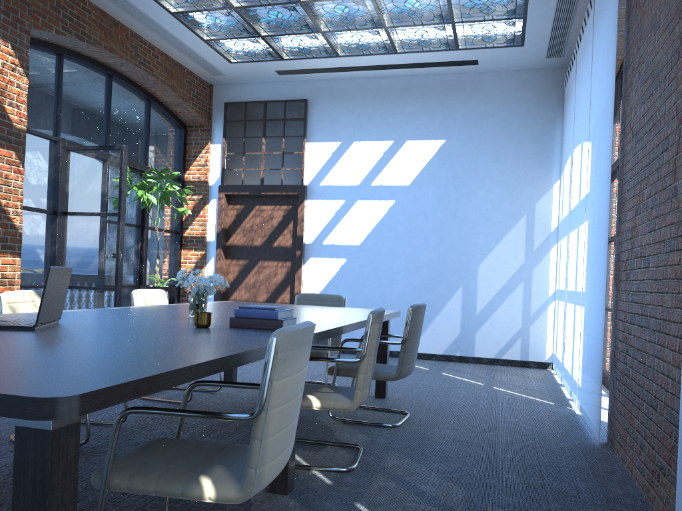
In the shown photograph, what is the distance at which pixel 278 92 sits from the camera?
8.87 metres

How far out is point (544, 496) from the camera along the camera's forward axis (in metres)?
3.08

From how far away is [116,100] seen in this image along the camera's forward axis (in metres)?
7.64

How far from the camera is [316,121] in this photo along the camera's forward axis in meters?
8.70

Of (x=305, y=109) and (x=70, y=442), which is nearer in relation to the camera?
(x=70, y=442)

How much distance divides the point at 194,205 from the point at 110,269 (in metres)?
2.79

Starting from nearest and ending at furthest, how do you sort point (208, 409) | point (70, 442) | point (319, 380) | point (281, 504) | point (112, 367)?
point (70, 442) < point (112, 367) < point (281, 504) < point (208, 409) < point (319, 380)

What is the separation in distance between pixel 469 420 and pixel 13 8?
17.9 feet

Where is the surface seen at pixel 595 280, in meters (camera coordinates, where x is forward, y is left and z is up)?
(4.57, -1.97, -0.01)

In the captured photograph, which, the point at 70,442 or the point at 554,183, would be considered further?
the point at 554,183

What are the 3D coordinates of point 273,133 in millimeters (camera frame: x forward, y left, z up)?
(8827, 1011, 2180)

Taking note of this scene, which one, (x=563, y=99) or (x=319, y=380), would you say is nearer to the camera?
(x=319, y=380)

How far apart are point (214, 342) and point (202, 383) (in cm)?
20

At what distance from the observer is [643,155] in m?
3.49

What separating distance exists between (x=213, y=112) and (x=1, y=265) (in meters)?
4.61

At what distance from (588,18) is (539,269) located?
3.22 metres

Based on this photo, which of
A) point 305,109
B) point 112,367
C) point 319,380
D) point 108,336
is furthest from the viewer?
point 305,109

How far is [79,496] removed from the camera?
2816 millimetres

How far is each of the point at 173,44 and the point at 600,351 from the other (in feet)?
20.6

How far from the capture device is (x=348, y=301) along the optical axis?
855 centimetres

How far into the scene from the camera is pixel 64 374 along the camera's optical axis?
1.55 metres

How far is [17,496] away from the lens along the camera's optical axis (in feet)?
4.51

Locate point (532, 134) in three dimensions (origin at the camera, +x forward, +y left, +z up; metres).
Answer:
(7.91, -2.57, 1.94)
